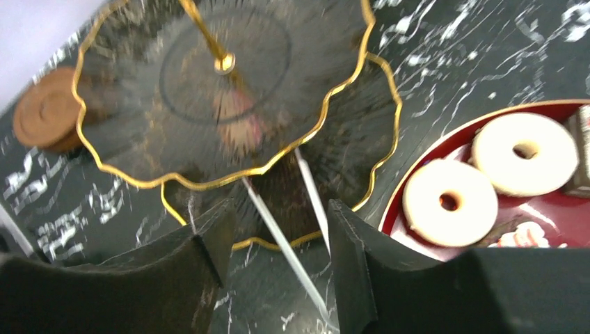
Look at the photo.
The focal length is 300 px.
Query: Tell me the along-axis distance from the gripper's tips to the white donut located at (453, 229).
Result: 2.7 cm.
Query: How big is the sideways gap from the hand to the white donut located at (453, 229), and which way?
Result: Right by 12.8 cm.
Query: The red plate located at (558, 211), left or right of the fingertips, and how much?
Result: Right by 21.9 cm.
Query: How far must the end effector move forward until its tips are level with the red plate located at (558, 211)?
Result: 4.2 cm.
